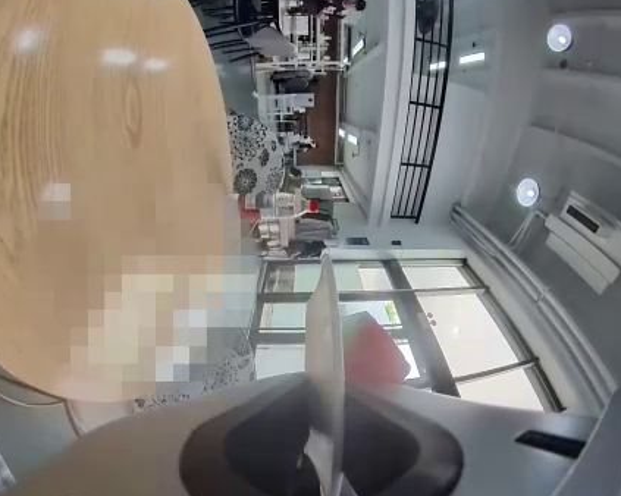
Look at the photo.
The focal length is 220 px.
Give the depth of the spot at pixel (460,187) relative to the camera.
428.6 centimeters
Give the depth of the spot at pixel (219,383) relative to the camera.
55.0 centimeters
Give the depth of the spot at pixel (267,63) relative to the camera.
328.1 centimeters
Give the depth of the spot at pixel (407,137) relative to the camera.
395.7 centimeters
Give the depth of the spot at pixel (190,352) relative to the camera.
30.4 centimeters
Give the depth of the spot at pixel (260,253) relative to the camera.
375.3 centimeters
